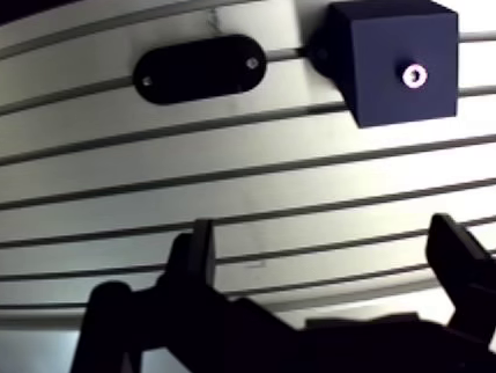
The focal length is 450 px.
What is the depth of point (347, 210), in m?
0.412
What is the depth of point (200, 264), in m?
0.133
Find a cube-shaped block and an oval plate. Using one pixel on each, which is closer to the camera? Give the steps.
Cube-shaped block: pixel (394, 57), depth ≈ 26.4 cm
Oval plate: pixel (200, 68), depth ≈ 32.8 cm
Compare the depths: 26.4 < 32.8
Closer: cube-shaped block
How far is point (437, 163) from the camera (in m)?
0.386
